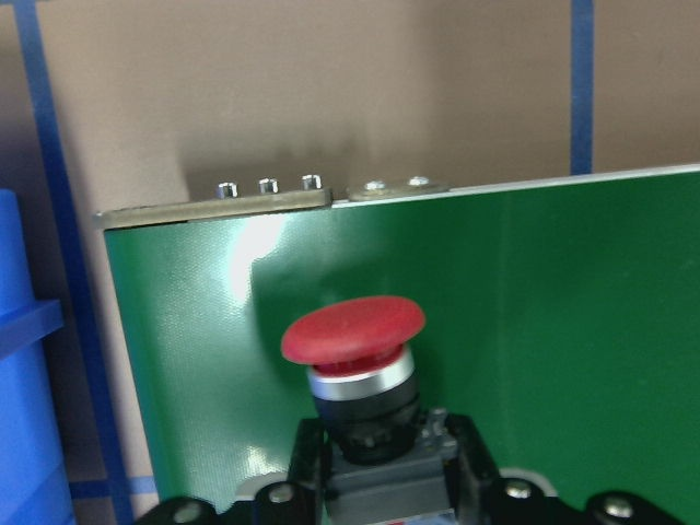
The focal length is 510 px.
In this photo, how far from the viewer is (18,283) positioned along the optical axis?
0.751 ft

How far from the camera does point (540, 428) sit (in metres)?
0.18

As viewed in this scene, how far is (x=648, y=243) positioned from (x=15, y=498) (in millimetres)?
274

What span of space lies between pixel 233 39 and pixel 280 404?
0.509 feet

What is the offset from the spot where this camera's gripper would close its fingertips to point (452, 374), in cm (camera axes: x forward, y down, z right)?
(2.0, -1.8, 2.3)

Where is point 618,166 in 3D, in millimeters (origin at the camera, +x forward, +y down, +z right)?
(233, -45, 122)

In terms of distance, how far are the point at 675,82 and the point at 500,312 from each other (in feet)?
0.47

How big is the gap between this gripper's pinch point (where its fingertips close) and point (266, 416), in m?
0.05

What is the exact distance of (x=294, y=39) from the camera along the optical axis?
22.1cm

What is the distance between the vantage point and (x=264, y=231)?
0.554 feet

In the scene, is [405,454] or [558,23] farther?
[558,23]

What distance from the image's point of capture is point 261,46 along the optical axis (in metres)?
0.22

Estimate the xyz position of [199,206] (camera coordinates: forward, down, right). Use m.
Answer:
(0.168, -0.019, -0.051)

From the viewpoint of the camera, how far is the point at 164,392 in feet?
0.59

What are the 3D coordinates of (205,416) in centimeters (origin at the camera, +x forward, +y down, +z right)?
(18.3, 5.5, -5.3)

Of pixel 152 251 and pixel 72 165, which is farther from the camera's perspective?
pixel 72 165

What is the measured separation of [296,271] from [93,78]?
0.452 ft

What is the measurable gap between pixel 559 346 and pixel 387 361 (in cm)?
7.4

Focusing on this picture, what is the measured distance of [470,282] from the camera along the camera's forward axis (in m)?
0.17

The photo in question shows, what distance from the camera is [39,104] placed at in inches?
8.91

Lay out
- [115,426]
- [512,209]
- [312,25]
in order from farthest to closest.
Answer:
[115,426] → [312,25] → [512,209]

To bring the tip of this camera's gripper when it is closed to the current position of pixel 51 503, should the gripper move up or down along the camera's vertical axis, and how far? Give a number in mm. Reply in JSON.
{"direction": "down", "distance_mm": 59}

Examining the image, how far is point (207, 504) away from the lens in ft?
0.35

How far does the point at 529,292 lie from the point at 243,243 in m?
0.10

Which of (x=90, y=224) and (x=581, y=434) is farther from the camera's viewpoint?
(x=90, y=224)

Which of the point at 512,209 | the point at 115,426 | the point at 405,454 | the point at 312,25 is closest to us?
the point at 405,454

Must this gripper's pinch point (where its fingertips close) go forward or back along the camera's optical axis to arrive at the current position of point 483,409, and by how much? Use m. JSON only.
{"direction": "forward", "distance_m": 0.023}
